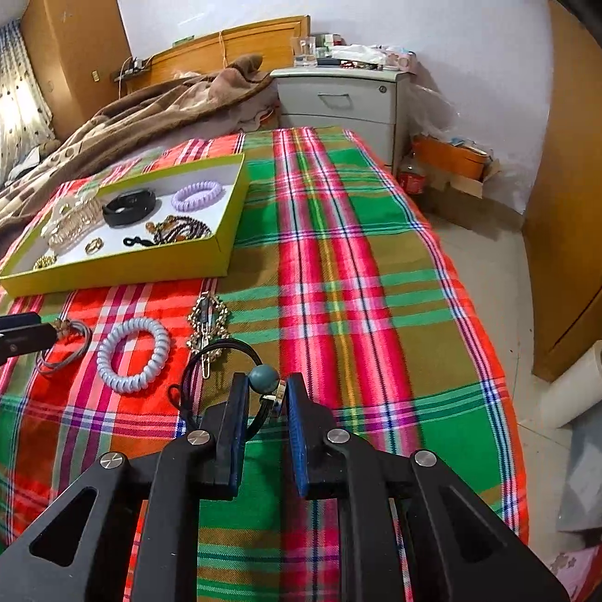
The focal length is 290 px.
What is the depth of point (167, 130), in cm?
58.2
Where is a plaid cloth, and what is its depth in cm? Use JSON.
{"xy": [342, 287], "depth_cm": 17.4}
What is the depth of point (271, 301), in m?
0.176
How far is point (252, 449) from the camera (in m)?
0.120
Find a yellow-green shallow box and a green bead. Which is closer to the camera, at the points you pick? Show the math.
Yellow-green shallow box: at (203, 258), depth ~ 18.1 cm
Green bead: at (262, 377), depth ~ 11.8 cm
Compare the depths: 11.8 < 18.1
Answer: green bead
